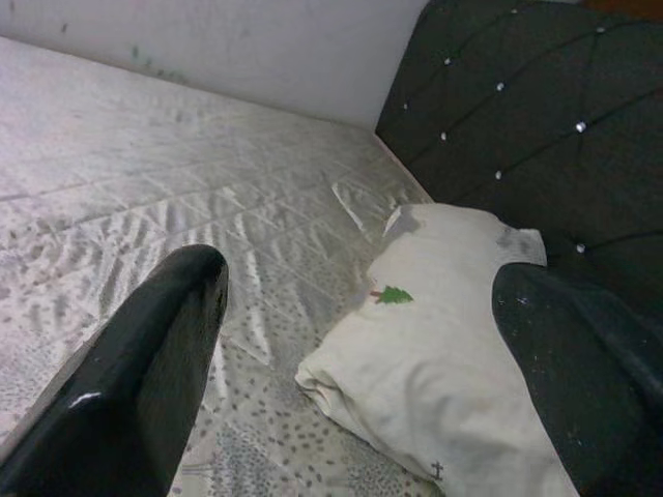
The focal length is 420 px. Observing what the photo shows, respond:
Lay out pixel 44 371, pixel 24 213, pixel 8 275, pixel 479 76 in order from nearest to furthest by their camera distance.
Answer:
pixel 44 371, pixel 8 275, pixel 24 213, pixel 479 76

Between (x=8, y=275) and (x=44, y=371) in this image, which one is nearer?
(x=44, y=371)

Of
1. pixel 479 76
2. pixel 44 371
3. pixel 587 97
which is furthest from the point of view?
pixel 479 76

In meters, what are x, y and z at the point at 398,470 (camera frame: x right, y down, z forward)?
(0.073, 0.261, 0.494)

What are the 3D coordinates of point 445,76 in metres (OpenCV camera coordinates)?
(0.327, -0.518, 1.256)

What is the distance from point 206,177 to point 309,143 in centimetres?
47.5

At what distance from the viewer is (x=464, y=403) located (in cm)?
45.8

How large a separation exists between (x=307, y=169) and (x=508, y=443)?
2.795 feet

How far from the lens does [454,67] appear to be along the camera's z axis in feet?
4.019

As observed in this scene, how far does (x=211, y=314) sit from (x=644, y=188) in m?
0.855

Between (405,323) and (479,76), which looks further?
(479,76)

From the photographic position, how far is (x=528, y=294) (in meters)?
0.088

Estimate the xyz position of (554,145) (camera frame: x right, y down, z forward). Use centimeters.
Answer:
(46.6, -22.2, 89.7)

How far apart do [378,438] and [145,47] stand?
133.7 centimetres

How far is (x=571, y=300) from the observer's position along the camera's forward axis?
3.00 inches

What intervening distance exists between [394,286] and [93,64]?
119.3 centimetres

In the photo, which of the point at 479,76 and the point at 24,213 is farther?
the point at 479,76

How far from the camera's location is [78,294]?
54.4 cm

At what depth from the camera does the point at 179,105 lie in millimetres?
1201

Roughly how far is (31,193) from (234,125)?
2.078ft

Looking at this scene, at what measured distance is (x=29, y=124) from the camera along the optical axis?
84.5 cm

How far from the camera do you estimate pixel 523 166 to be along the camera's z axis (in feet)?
3.169

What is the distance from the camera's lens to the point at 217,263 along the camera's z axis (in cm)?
9.5
